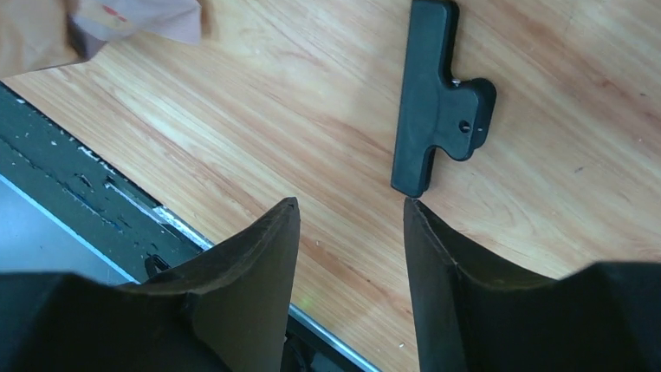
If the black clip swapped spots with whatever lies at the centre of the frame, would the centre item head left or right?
right

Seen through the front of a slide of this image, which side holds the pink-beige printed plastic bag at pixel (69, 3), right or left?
left

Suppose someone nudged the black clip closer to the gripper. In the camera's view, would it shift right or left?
left

